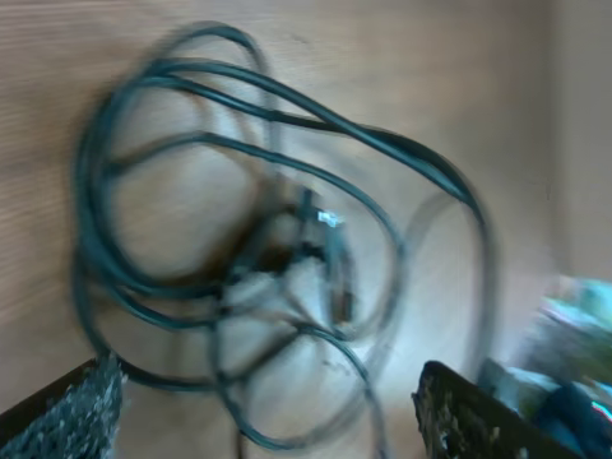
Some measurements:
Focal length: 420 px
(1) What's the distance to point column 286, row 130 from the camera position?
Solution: 261 millimeters.
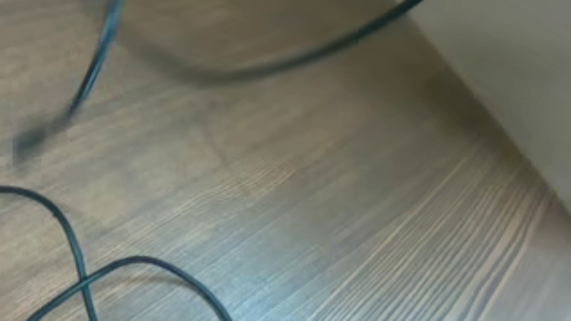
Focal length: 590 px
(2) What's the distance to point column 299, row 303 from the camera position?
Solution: 555 millimeters.
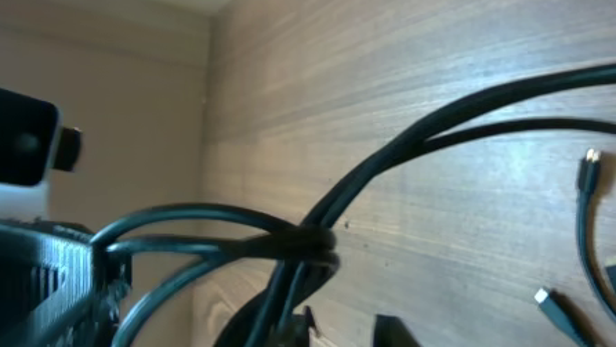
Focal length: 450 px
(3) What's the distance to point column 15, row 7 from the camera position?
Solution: 826 millimeters.
